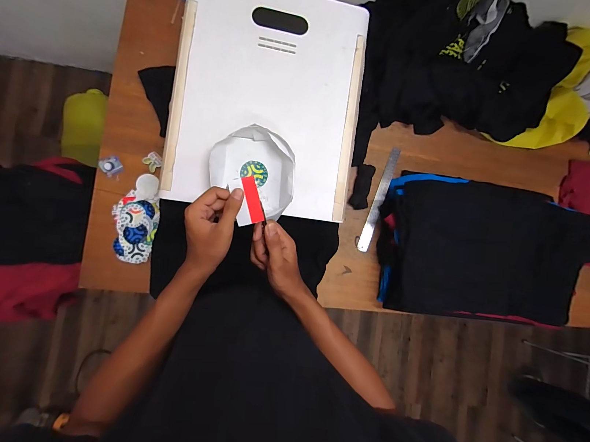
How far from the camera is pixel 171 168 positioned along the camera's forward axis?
0.546 metres

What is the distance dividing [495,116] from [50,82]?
1963 millimetres

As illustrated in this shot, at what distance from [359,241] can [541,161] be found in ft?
2.244

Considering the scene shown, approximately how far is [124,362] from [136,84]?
2.206 feet

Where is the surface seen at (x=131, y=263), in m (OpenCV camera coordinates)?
(-0.410, 0.106, 0.668)

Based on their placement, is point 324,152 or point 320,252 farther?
point 320,252

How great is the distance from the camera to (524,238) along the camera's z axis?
0.704 meters

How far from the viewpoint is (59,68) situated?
134.3cm

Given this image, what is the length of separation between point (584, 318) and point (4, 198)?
6.689 ft

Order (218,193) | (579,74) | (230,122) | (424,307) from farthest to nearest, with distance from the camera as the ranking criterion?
1. (579,74)
2. (424,307)
3. (230,122)
4. (218,193)

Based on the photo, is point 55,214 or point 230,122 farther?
point 55,214

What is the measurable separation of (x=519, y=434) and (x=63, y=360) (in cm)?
277.1

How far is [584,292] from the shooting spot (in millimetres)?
1015

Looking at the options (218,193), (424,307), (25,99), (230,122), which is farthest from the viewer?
(25,99)

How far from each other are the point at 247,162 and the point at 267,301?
28.9 cm

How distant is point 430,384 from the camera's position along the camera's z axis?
5.404ft

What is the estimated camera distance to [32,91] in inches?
52.65

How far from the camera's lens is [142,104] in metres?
0.679

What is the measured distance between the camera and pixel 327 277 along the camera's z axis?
0.753 metres

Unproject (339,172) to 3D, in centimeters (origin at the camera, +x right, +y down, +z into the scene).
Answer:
(10.1, -11.0, 59.8)

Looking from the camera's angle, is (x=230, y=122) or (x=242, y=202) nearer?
(x=242, y=202)

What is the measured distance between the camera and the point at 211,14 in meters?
0.560

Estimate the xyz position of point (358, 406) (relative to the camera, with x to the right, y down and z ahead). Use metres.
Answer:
(0.076, 0.221, 0.317)
